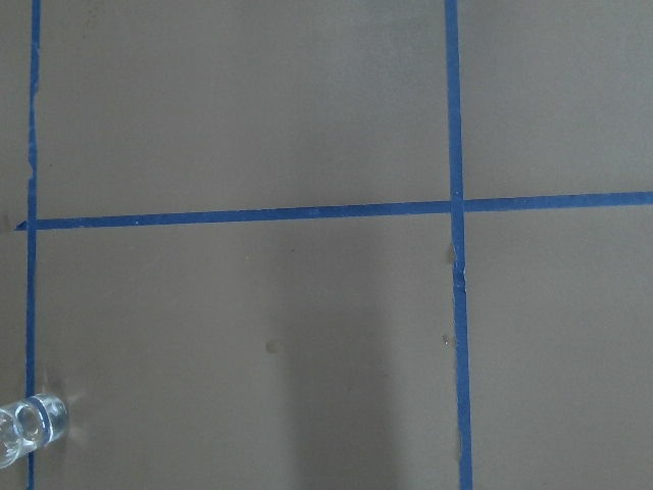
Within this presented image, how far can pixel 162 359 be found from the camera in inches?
16.96

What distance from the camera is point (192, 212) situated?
43.2 cm

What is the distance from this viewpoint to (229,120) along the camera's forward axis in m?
0.43

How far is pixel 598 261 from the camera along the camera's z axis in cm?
37.1

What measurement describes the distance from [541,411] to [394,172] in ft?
0.74

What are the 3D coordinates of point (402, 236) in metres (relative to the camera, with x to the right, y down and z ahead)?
(0.063, -0.006, 0.398)

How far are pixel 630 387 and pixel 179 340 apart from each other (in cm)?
37.5

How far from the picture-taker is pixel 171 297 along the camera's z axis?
0.43 meters

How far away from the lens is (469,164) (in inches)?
15.37

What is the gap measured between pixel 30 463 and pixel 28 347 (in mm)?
111

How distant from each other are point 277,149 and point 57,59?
24.5 cm

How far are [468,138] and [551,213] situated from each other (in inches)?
3.54

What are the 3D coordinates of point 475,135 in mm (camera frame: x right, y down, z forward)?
(123, -90, 391)

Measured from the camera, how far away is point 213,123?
0.43m

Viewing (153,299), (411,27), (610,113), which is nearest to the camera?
(610,113)

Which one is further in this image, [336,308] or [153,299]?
[153,299]

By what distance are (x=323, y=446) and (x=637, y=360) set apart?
0.26 metres

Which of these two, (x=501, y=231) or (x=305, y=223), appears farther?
(x=305, y=223)

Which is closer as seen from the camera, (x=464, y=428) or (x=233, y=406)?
(x=464, y=428)

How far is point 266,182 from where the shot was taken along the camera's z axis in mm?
420

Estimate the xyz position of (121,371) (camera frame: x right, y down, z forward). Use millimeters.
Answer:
(-191, 118, 438)

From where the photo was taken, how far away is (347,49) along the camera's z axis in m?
0.41

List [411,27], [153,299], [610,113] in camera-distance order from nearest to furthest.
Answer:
1. [610,113]
2. [411,27]
3. [153,299]
